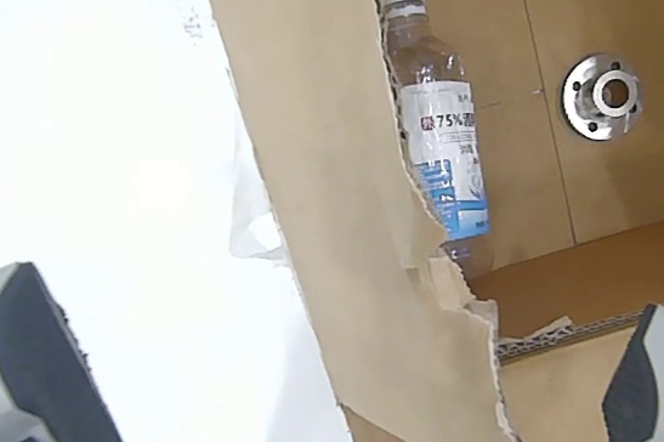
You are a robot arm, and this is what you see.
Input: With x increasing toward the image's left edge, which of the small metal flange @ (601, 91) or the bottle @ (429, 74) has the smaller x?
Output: the small metal flange
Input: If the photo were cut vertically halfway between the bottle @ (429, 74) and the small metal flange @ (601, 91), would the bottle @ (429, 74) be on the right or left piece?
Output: left
